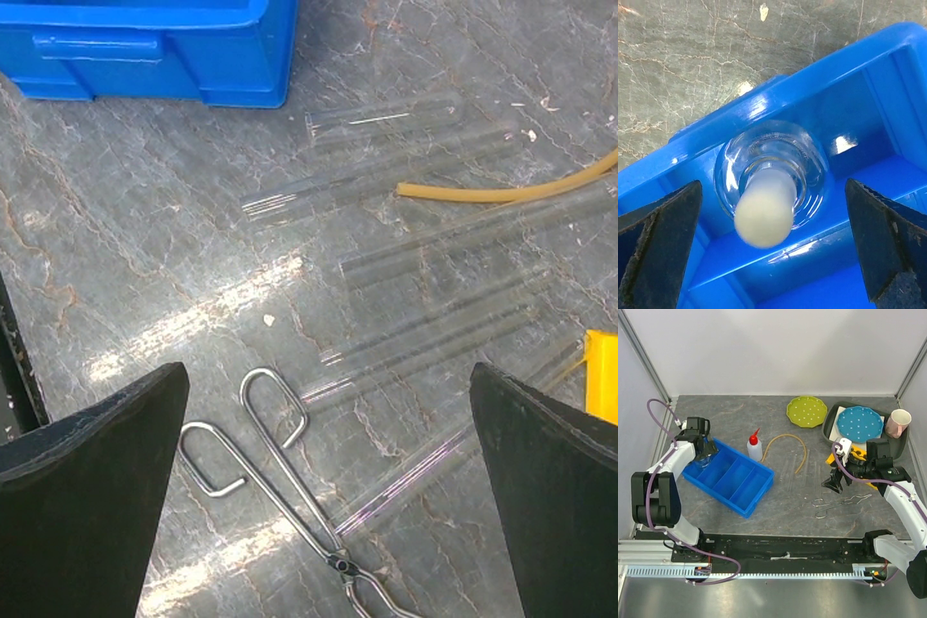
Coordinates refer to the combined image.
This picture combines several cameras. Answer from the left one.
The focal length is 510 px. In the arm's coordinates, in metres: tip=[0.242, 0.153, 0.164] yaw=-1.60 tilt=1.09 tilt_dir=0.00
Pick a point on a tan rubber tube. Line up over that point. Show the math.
Tan rubber tube: at (568, 180)
Going straight down, the gripper lands at: (345, 403)
Gap right in the picture ≈ 0.140 m
Gap up in the picture ≈ 0.132 m
Picture right, in the arm's axes = (cos(yaw), sin(yaw)) = (cos(-1.60), sin(-1.60)) = (-0.029, -1.000)
Picture up, in the arm's axes = (-sin(yaw), cos(yaw)) = (1.000, -0.029)
Move = gap right × picture right + gap up × picture up = 0.140 × (-0.029, -1.000) + 0.132 × (1.000, -0.029) = (0.128, -0.144) m
Goal = tip + move = (0.242, 0.153) + (0.128, -0.144) = (0.370, 0.009) m
Length of the move = √(0.128² + (-0.144)²) = 0.193 m
Lined up already (within 0.02 m)? 0.193 ≥ 0.02, so no
